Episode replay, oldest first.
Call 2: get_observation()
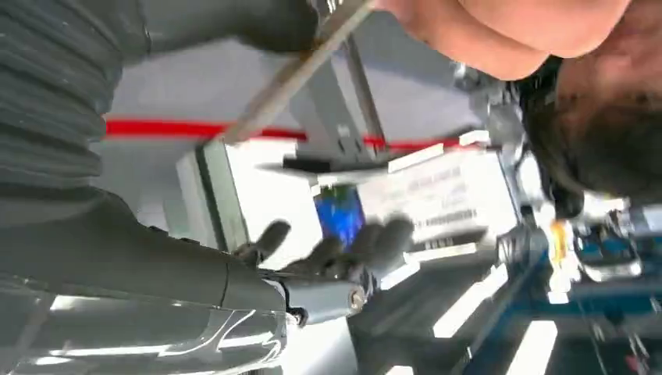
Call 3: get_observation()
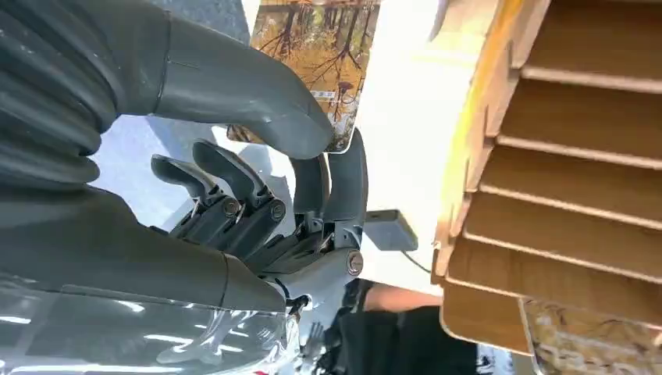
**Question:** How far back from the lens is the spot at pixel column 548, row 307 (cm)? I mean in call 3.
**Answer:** The depth is 18cm.

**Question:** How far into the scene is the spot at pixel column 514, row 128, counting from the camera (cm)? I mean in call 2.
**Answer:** That's 171cm.

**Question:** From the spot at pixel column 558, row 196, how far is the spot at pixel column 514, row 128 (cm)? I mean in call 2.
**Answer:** Looks like 44cm.

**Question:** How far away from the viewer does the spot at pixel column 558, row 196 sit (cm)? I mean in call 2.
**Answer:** It's roughly 176cm from the lens.

